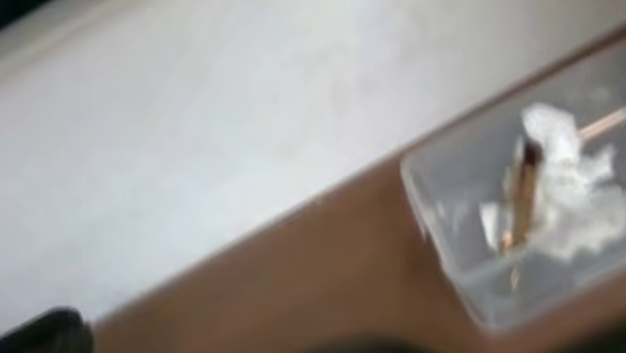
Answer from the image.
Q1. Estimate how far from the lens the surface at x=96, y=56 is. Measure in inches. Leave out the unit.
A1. 28.8

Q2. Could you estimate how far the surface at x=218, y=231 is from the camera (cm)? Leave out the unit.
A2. 92.4

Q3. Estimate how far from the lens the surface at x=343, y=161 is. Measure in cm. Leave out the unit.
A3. 89.2

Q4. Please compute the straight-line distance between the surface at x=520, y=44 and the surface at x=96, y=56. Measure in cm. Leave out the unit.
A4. 52.5

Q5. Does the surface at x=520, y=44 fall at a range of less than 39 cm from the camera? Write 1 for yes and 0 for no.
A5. 0

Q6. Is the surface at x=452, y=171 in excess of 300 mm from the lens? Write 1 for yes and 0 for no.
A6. 1

